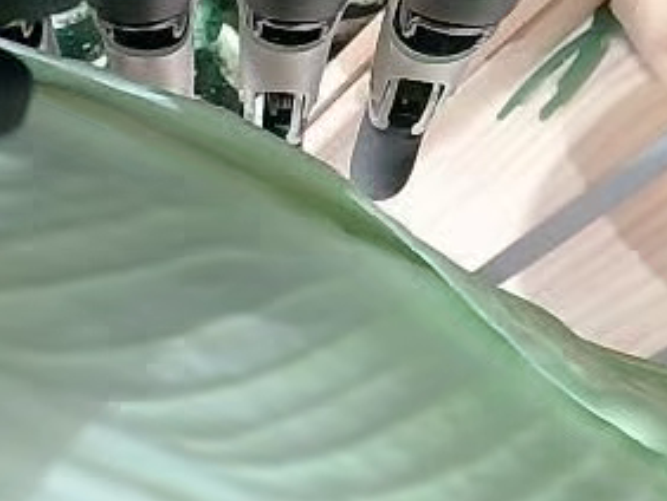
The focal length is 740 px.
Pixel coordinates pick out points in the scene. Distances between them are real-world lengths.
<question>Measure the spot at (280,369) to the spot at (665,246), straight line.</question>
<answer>32.0 cm.</answer>
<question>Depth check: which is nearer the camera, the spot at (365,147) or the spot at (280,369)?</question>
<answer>The spot at (280,369).</answer>
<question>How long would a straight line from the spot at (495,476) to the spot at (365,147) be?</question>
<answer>7.8 cm.</answer>
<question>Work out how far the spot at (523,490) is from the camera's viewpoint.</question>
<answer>12.2 cm.</answer>
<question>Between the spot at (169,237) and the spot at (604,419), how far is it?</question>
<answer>8.2 cm.</answer>
